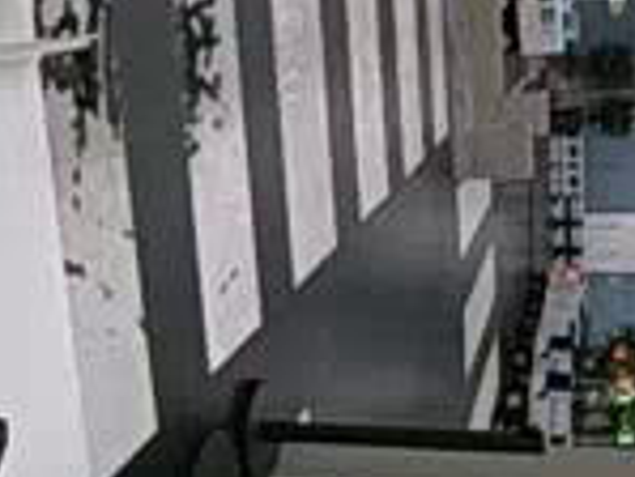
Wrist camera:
- What's the distance from my viewpoint to the spot at pixel (556, 189)?
- About 45.9 ft.
- Need depth of the spot at pixel (424, 393) from the camera.
- About 18.3 ft.
- Depth reading at the spot at pixel (564, 466)?
- About 9.8 ft.
- What depth would a depth sensor at the camera report for the spot at pixel (266, 163)?
- About 10.0 ft.
- Compared with the spot at pixel (428, 155), is the spot at pixel (274, 95) closer to the camera? Yes or no?
- Yes.
- Compute the norm of the vector from the spot at pixel (266, 163) to the spot at pixel (556, 189).
- About 38.0 ft.
- At what distance from the camera does the spot at pixel (253, 232) appear?
- About 9.7 ft.
- Not the pixel distance, the real one: how far is the spot at pixel (424, 393) from the spot at pixel (274, 95)?
- About 9.7 ft.
